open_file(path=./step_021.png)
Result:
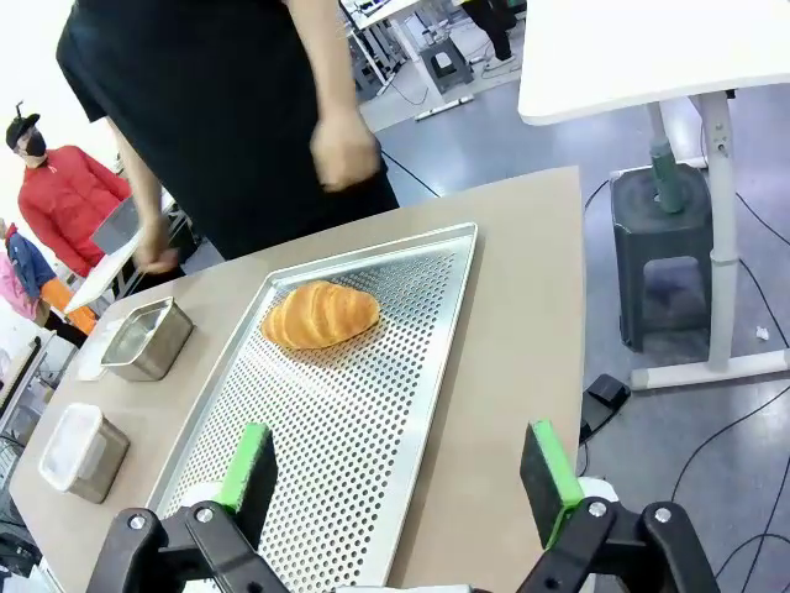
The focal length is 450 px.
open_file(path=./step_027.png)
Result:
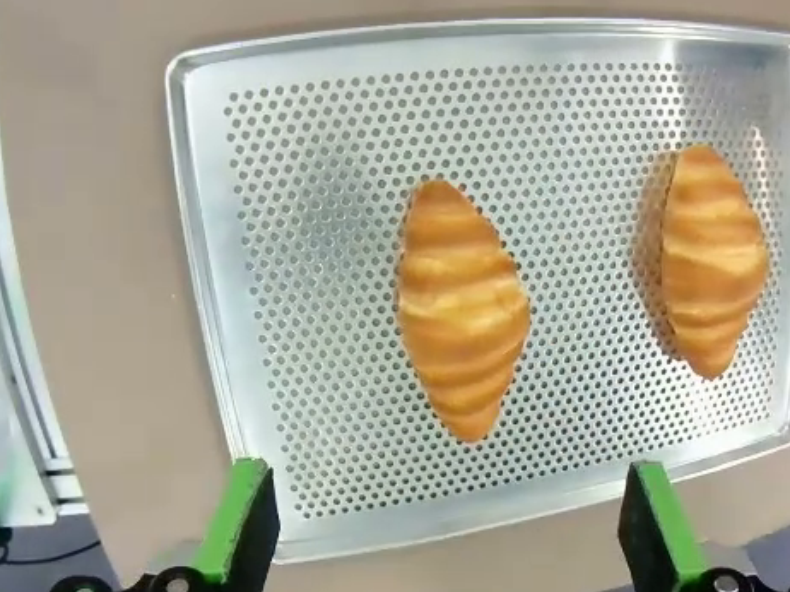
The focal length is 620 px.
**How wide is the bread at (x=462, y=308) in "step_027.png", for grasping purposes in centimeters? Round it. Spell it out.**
Seven centimetres

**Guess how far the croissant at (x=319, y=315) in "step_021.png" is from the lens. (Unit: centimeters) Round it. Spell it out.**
Forty-one centimetres

